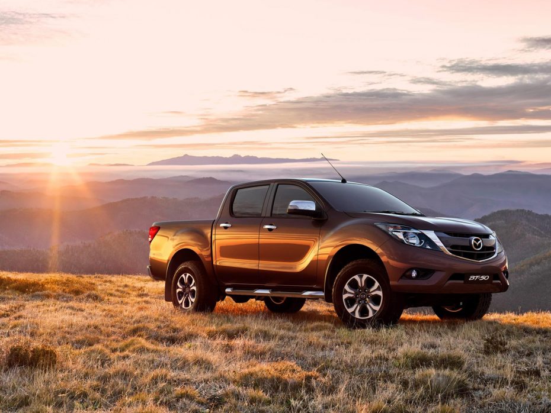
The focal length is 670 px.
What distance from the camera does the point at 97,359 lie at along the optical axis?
22.8 feet

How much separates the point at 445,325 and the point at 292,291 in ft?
6.96

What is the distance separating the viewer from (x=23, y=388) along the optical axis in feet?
18.4

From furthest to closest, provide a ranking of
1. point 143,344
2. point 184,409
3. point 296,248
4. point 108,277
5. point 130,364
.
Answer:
point 108,277 → point 296,248 → point 143,344 → point 130,364 → point 184,409

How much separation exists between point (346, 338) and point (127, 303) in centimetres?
629

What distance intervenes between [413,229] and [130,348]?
145 inches

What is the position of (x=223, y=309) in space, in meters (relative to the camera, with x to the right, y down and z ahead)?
(-0.88, 1.75, 11.48)

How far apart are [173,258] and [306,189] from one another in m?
2.96

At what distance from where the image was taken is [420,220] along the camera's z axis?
336 inches

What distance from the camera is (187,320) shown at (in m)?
9.55

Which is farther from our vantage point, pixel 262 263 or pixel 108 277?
pixel 108 277

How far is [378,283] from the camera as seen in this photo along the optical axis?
846 centimetres

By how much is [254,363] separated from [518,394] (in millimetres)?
2442

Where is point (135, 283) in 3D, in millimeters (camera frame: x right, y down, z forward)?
(-3839, 2102, 18438)

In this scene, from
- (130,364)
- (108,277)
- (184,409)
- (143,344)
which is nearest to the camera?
(184,409)

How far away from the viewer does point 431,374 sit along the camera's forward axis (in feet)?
19.9

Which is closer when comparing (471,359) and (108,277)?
(471,359)

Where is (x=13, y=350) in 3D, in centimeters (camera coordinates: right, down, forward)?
(-261, 144, 671)

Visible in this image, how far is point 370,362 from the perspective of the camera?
6641mm

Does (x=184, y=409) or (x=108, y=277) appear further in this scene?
(x=108, y=277)

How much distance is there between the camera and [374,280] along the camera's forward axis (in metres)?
8.51

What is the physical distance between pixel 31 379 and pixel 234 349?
7.34 feet

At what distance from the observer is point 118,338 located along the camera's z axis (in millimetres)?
8289
